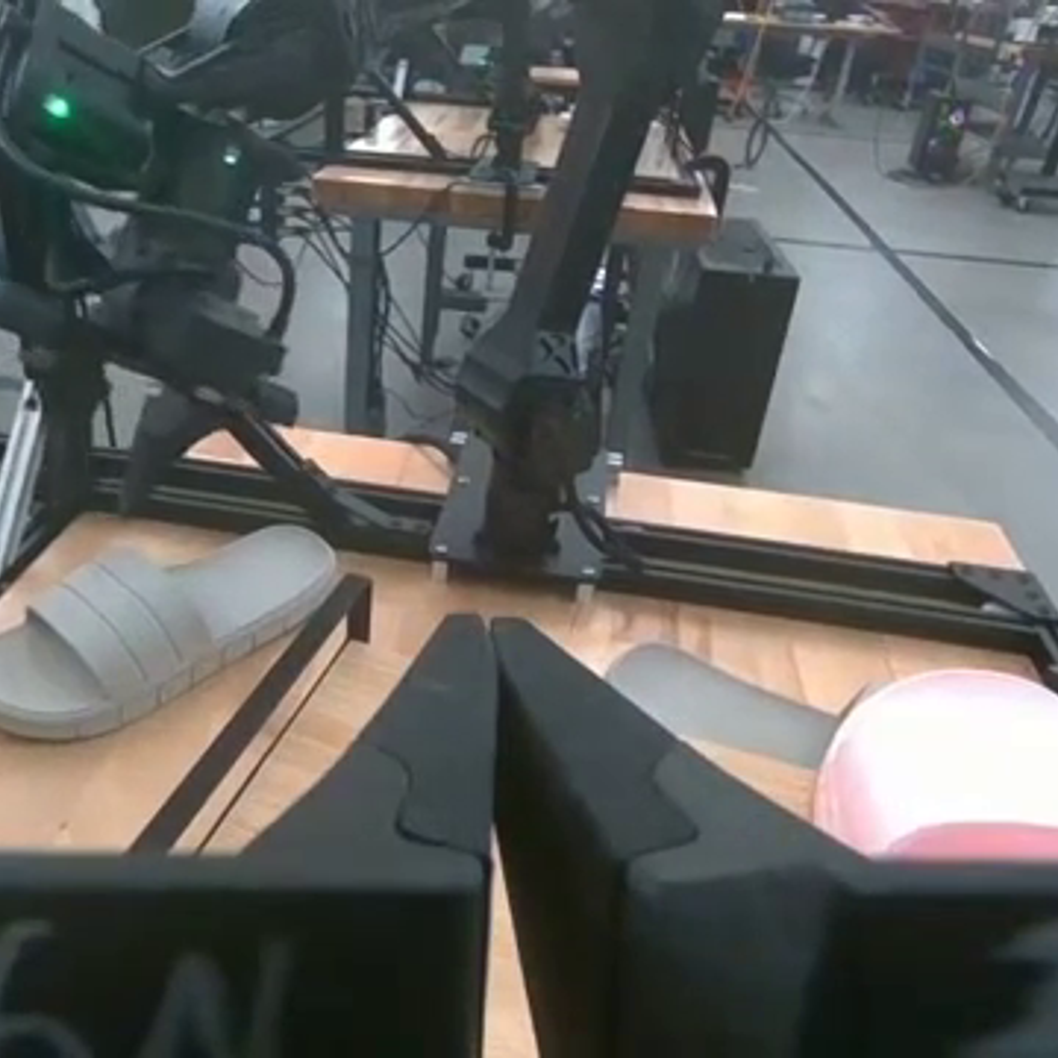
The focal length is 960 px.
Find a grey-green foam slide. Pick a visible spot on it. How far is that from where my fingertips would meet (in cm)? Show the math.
Where the fingertips would meet: at (490, 684), depth ≈ 10.9 cm
Grey-green foam slide: at (142, 627), depth ≈ 56.5 cm
Ahead = object depth − fingertip depth = 56.5 − 10.9 = 45.6 cm
Right of the fingertips ≈ -16.0 cm
Down from the fingertips ≈ 4.4 cm
Total distance = √(ahead² + right² + down²) = √(45.6² + (-16.0)² + 4.4²) = 48.5 cm
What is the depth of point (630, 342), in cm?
217.6
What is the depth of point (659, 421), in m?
2.53
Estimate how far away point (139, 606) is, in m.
0.57
